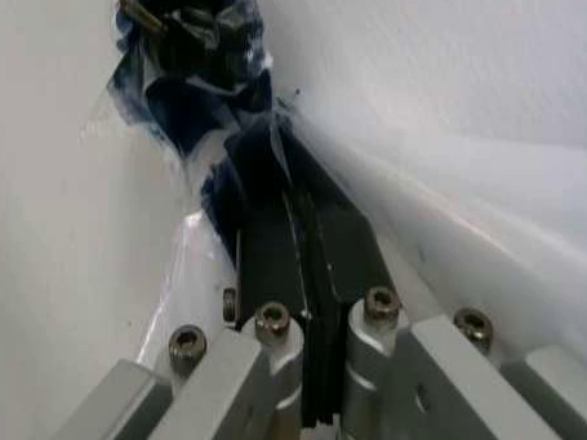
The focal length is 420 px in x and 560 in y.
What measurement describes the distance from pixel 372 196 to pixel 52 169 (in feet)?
0.579

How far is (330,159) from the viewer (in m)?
0.126

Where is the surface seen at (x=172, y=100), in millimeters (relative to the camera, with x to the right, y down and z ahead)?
(-34, -25, 111)

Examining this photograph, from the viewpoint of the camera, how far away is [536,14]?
99 millimetres

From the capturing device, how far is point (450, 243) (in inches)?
4.79

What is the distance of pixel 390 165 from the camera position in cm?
12.3

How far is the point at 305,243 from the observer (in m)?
0.114

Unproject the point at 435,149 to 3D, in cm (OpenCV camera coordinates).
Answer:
(3.8, -1.5, 11.8)

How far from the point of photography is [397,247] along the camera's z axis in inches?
5.05

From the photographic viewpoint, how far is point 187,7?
0.112 meters

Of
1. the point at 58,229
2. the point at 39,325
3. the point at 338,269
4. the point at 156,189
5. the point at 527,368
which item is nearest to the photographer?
the point at 527,368

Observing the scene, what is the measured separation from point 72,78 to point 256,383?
0.157 metres

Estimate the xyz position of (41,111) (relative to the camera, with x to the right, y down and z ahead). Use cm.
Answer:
(-12.9, -4.2, 20.0)

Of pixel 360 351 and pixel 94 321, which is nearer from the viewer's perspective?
pixel 360 351

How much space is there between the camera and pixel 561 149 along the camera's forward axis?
105mm

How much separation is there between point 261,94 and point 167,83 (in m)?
0.026

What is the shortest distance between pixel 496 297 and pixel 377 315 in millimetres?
46

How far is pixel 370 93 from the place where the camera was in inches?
4.76

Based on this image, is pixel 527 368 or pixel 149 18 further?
pixel 149 18

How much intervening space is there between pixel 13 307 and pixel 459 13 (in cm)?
32.9

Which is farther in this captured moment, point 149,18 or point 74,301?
point 74,301

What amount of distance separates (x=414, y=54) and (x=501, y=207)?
37mm

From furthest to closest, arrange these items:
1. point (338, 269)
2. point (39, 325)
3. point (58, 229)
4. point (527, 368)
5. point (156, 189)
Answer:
point (39, 325) → point (58, 229) → point (156, 189) → point (338, 269) → point (527, 368)
